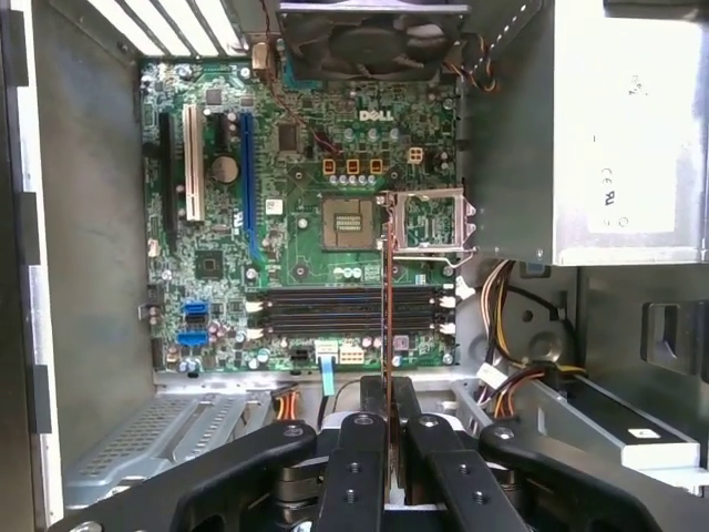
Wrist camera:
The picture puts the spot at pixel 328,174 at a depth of 34.2 cm.
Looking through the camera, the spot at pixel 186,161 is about 32.4 cm away.
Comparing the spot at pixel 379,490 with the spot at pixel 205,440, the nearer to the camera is the spot at pixel 379,490.
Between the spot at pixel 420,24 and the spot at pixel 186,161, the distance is 19.5 cm.
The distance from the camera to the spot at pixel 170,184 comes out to 33.3 cm.
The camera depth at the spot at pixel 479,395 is 35.8 cm.
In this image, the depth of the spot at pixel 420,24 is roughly 21.6 cm.
